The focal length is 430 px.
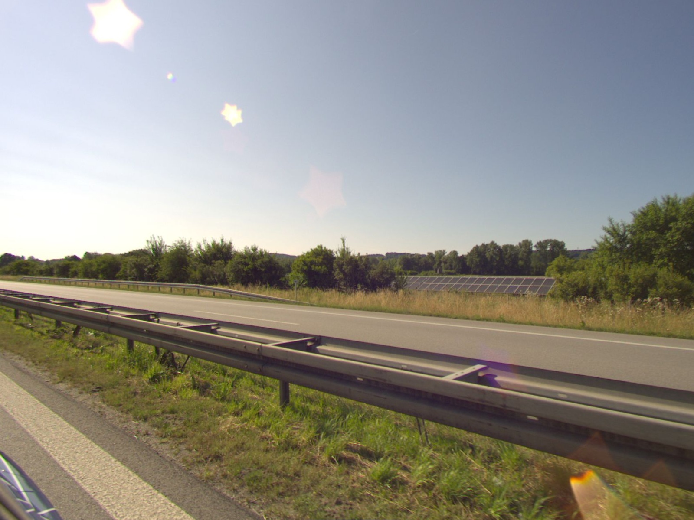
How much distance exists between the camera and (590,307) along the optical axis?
2047cm

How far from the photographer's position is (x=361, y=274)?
1256 inches

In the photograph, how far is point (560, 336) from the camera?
36.8 ft

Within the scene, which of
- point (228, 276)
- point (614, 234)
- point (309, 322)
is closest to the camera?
point (309, 322)

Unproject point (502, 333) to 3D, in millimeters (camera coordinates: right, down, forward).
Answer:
(4189, 1915, 11610)

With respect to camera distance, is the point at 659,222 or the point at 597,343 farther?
the point at 659,222

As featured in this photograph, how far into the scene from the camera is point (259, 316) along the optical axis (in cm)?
1551

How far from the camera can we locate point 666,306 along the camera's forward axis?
813 inches

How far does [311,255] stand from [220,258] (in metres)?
19.0

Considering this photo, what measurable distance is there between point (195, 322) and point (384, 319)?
6.33 meters

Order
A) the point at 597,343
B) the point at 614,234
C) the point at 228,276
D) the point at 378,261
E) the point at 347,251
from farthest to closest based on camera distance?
the point at 614,234, the point at 228,276, the point at 347,251, the point at 378,261, the point at 597,343

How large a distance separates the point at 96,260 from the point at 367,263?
5425 centimetres

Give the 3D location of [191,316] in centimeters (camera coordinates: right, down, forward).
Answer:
(-541, 191, 1520)

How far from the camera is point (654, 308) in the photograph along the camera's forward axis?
68.9ft

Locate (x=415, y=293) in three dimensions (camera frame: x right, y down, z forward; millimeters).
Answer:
(4205, 2013, 26729)

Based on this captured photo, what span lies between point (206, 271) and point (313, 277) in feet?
52.0

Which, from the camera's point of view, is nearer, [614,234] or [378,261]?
[378,261]

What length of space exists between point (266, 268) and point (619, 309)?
1117 inches

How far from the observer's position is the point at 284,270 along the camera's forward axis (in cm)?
4045

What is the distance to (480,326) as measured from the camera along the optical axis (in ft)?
44.0

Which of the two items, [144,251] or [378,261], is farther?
[144,251]

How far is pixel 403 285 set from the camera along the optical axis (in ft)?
105

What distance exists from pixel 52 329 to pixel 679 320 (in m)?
22.2
